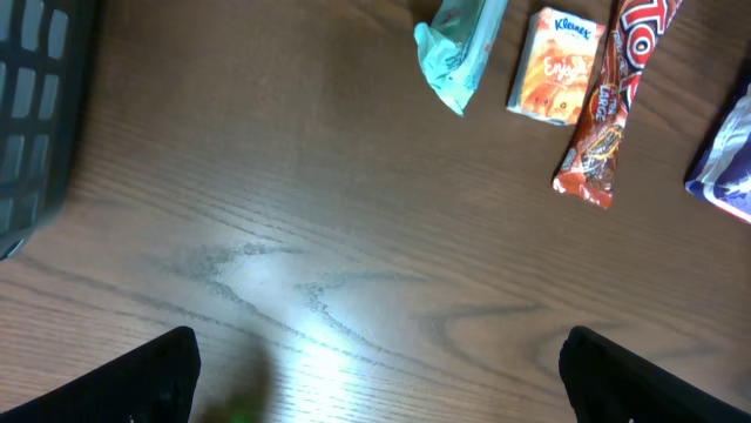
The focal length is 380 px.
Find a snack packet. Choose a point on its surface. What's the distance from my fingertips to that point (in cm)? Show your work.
Where the fingertips would meet: at (374, 347), depth ≈ 9.5 cm
Snack packet: at (454, 41), depth ≈ 25.6 cm
Forward = object depth - fingertip depth = 25.6 - 9.5 = 16.1 cm
Right of the fingertips ≈ 5.2 cm
Down from the fingertips ≈ -14.8 cm
Distance = sqrt(forward^2 + right^2 + down^2) = sqrt(16.1^2 + 5.2^2 + (-14.8)^2) = 22.5 cm
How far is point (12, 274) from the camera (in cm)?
28.7
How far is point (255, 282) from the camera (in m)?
0.310
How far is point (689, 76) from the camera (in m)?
0.324
